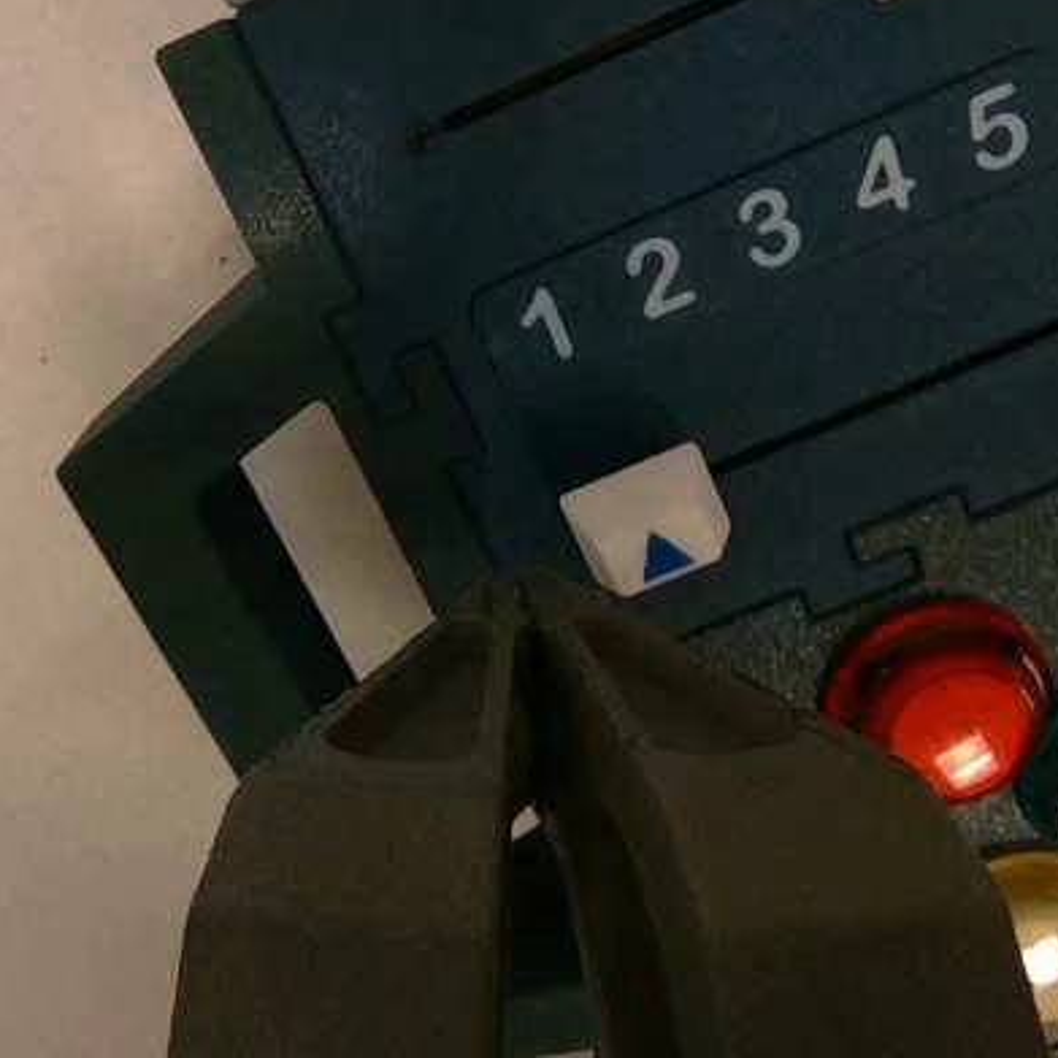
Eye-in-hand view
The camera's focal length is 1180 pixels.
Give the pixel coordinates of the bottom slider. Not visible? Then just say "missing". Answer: (645, 520)
